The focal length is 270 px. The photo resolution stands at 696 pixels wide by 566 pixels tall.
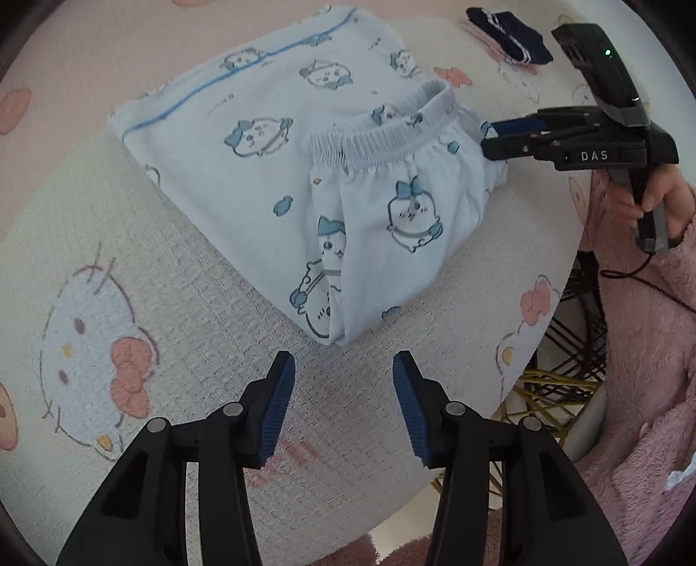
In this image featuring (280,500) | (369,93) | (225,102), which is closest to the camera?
(280,500)

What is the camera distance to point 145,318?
11.1cm

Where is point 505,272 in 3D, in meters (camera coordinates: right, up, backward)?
(0.125, 0.013, -0.179)

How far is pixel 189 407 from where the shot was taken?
111 millimetres

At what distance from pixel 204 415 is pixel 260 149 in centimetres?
15.2

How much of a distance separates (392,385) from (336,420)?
0.118 ft

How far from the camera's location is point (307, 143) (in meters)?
0.148

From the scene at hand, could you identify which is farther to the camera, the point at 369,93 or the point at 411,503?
the point at 369,93

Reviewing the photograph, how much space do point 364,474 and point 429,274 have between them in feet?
0.397

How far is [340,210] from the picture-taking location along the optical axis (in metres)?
0.135

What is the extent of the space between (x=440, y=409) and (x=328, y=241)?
3.69 inches

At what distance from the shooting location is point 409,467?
0.444ft

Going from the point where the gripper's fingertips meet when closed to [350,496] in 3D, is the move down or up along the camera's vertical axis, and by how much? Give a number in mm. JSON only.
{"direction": "down", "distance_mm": 86}

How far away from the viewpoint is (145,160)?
121 millimetres

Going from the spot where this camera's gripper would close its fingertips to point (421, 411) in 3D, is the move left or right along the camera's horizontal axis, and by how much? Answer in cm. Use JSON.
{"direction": "right", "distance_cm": 2.5}

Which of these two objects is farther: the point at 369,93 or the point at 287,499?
the point at 369,93

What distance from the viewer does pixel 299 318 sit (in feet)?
0.435

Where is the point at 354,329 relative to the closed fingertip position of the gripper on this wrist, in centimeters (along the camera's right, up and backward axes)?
(0.6, 1.5, -0.4)

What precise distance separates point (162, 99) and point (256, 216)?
0.136 m

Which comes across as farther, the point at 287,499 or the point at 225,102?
the point at 225,102

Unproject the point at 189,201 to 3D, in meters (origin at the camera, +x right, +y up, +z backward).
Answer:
(-0.086, 0.049, -0.126)

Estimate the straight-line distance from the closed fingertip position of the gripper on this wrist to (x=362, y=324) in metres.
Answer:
0.021

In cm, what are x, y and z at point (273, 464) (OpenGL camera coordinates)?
(-3.6, -9.2, -11.7)

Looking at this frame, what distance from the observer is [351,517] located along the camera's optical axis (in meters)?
0.121

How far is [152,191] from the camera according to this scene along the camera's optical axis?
12.0cm

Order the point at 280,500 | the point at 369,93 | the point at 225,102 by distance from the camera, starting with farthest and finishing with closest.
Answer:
1. the point at 369,93
2. the point at 225,102
3. the point at 280,500

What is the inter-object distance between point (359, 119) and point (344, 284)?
0.353 ft
